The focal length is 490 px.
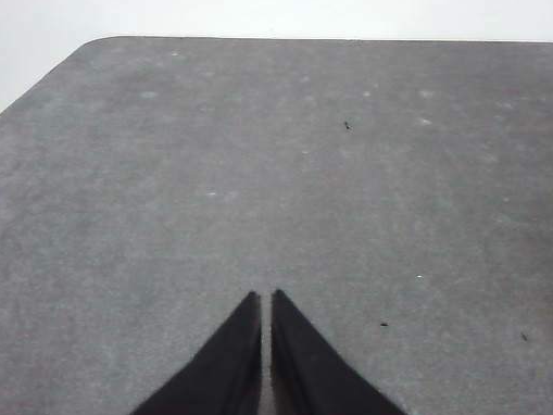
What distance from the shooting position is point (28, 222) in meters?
0.34

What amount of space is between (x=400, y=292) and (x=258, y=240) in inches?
3.79

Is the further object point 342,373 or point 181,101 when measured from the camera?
point 181,101

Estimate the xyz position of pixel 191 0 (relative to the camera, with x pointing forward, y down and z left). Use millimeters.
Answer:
(668, -285, 117)

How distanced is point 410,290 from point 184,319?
0.13 meters

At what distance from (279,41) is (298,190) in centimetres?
38.4

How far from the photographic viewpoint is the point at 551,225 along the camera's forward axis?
34.8 cm

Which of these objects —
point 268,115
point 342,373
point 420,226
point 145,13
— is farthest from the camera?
point 145,13

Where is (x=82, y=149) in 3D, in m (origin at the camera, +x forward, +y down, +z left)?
(0.429, -0.051, 0.171)

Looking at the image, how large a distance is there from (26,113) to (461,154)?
416mm

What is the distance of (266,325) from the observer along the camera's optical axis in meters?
0.27

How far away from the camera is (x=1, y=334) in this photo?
26.2cm

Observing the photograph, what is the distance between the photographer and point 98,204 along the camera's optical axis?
360 mm

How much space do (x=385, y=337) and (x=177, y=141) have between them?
0.26m

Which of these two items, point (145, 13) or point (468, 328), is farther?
point (145, 13)

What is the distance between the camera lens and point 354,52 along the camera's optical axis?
653 mm

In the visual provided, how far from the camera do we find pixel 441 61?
626 millimetres

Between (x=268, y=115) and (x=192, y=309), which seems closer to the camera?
(x=192, y=309)

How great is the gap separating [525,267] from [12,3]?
0.70m

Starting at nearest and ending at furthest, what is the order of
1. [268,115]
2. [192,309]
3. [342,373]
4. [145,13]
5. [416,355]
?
1. [342,373]
2. [416,355]
3. [192,309]
4. [268,115]
5. [145,13]

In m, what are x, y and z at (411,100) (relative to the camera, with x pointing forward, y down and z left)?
(0.523, -0.114, -0.143)

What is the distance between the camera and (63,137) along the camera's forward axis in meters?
0.45

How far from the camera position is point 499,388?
0.24 meters
